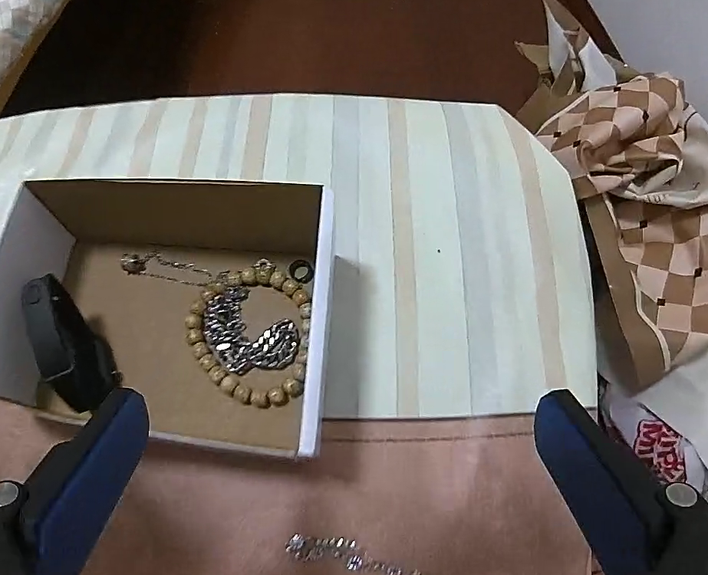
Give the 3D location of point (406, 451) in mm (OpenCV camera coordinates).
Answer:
(27, 86, 236)

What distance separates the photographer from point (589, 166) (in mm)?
548

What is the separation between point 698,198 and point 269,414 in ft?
1.994

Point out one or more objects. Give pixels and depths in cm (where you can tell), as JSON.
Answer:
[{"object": "thin necklace", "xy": [160, 267]}, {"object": "small black ring", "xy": [302, 271]}, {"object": "black smartwatch", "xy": [64, 348], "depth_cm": 20.1}, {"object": "sparkly bracelet", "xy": [355, 563]}, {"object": "silver chain", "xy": [238, 355]}, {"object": "open cardboard box", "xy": [321, 321], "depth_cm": 18.8}]

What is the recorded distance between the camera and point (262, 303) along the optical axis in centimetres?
26.2

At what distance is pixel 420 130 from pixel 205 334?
0.193 metres

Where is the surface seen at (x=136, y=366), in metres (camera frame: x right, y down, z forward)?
(-0.123, 0.046, 0.247)

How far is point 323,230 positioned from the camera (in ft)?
0.663

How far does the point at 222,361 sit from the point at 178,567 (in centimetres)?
11.9

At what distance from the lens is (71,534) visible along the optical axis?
0.218 ft

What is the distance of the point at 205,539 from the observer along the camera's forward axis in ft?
0.704

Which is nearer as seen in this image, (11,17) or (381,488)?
(381,488)

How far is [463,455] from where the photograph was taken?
0.236 m

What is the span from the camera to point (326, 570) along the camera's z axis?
21.2cm

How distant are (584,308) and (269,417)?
0.195 metres

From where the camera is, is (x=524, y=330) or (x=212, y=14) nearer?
(x=524, y=330)

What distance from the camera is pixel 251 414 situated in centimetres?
24.0
